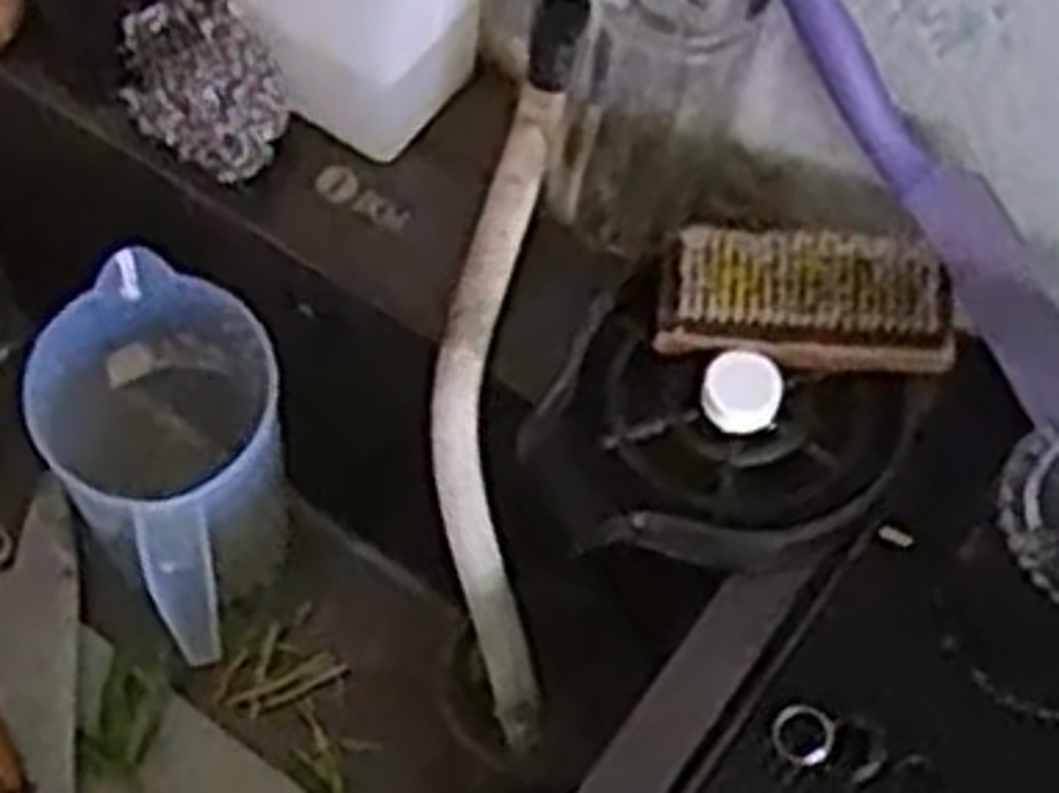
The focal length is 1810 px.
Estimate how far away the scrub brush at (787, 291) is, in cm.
67.5
